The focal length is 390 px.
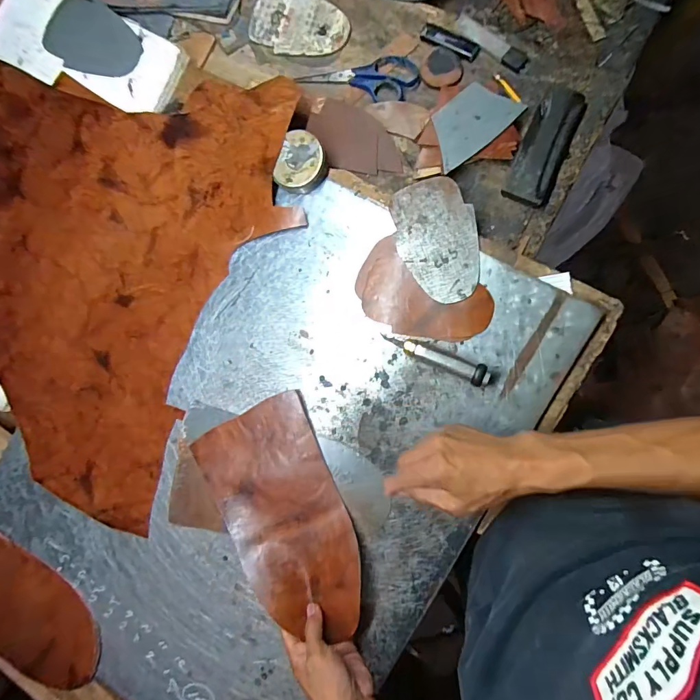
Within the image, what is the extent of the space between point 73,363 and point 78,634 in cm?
38.4

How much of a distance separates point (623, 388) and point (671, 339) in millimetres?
231

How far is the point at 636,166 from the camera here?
3.703 ft

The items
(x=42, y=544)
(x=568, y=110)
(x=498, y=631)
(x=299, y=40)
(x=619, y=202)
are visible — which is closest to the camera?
(x=498, y=631)

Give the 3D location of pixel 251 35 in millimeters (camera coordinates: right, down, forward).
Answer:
(-146, -475, 571)

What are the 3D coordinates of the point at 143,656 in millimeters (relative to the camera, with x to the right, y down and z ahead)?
(-278, 415, 572)

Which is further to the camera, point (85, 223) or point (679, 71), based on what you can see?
point (679, 71)

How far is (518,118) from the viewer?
1.537 ft

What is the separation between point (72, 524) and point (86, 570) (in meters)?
0.069

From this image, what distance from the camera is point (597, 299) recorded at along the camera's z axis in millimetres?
428

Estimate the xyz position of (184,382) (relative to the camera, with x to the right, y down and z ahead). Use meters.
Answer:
(-0.229, 0.044, 0.563)

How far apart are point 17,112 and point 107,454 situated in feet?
1.753

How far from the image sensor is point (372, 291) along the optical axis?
0.499 metres

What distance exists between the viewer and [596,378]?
117.5cm

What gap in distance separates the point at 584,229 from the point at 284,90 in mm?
1055

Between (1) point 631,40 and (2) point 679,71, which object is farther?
(2) point 679,71

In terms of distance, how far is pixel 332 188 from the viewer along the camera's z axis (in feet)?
1.692

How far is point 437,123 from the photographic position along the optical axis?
18.86 inches

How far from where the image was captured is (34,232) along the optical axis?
0.614 metres

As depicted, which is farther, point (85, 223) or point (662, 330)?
point (662, 330)

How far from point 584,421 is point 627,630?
46.19 inches

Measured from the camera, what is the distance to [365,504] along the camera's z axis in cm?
49.9

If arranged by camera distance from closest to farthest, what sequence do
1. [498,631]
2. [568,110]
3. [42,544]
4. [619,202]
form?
[498,631] < [568,110] < [42,544] < [619,202]
